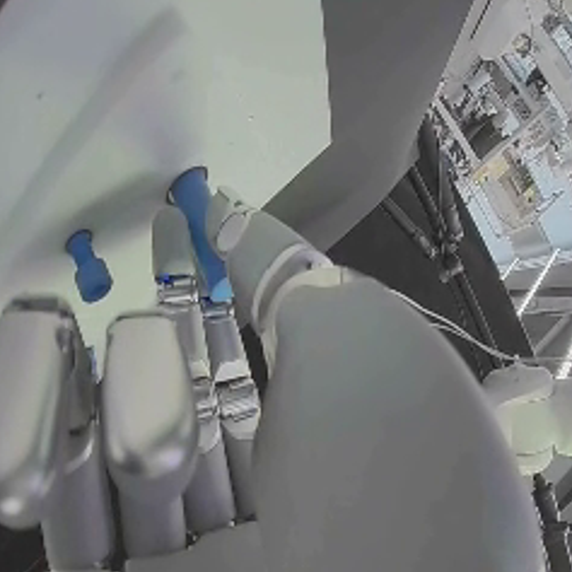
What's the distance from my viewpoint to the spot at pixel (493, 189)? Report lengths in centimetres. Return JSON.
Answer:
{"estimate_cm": 308.9}
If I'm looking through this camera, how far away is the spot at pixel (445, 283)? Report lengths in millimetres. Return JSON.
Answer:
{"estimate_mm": 641}
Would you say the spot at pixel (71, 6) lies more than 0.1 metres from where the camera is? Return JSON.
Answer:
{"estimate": false}
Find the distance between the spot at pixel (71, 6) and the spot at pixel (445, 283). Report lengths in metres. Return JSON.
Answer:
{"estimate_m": 0.702}
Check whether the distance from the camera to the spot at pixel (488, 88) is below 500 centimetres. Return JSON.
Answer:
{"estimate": true}
